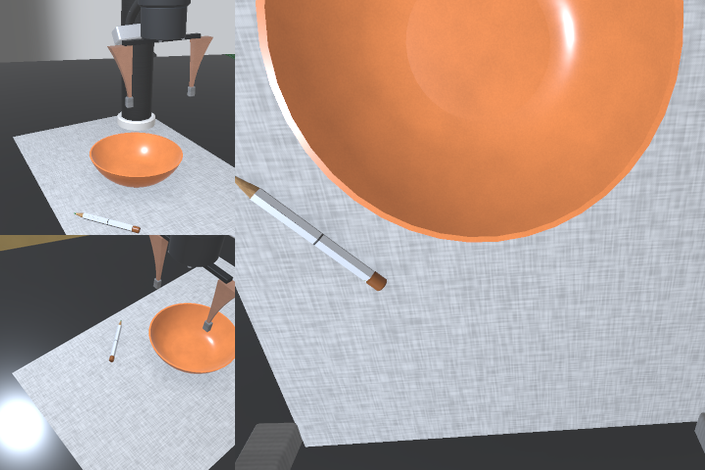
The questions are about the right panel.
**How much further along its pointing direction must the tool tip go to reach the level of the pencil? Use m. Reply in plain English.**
About 0.151 metres along the axis.

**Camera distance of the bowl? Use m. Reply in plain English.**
The bowl sits about 0.220 metres away.

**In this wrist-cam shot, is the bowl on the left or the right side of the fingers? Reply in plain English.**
Left for the bowl.

